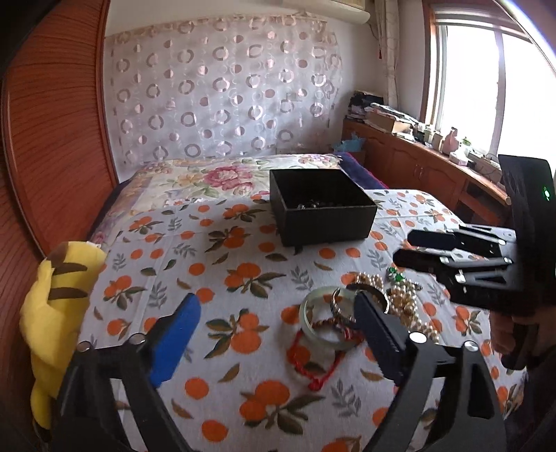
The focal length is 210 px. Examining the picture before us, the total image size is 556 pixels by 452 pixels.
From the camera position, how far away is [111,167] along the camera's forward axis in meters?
0.91

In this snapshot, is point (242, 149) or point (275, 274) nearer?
point (275, 274)

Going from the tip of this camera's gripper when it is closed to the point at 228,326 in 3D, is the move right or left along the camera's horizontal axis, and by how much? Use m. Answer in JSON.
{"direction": "left", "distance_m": 0.046}

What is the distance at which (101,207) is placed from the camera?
81.3cm

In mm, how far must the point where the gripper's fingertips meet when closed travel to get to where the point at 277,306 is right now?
84

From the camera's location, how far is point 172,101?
4.911 feet

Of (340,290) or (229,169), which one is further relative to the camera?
(229,169)

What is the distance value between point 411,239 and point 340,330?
12.0 centimetres

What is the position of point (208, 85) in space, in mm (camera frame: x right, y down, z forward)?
(-628, -1370, 1515)

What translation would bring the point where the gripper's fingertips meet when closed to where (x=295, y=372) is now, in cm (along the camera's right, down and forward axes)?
(1.5, 7.9, 2.3)

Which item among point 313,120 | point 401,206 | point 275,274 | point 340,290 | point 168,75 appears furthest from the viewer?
point 313,120

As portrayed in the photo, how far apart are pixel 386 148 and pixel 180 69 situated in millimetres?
1970

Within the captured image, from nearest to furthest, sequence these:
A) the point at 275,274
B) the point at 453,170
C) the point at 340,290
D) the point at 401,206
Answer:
the point at 340,290 → the point at 275,274 → the point at 401,206 → the point at 453,170

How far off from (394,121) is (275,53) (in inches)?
48.97

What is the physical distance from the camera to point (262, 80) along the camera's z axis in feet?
5.28

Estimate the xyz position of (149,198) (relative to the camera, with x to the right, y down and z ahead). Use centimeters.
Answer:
(-58.5, -17.3, 83.7)

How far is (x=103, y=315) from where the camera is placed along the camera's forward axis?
6.75 inches

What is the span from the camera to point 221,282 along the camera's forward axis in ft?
0.75

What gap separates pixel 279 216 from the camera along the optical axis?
0.28 meters

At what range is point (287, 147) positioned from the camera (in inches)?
82.48

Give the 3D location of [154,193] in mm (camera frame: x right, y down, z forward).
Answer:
(-593, -205, 889)

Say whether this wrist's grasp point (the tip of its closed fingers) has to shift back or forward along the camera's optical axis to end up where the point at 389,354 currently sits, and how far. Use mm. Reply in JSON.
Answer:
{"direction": "back", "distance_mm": 64}

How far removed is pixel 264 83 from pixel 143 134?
1.25 meters

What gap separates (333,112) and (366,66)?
73.3cm

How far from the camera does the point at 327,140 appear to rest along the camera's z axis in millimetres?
2114

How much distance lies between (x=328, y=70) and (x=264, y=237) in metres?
2.21
